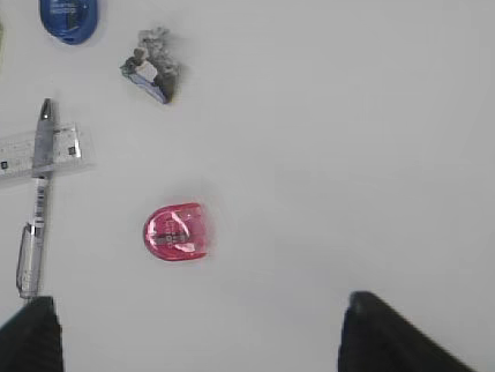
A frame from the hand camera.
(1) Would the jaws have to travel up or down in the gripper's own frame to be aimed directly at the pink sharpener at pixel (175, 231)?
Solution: down
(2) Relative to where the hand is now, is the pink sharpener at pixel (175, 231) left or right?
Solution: left
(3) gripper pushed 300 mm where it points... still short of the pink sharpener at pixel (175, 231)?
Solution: nope
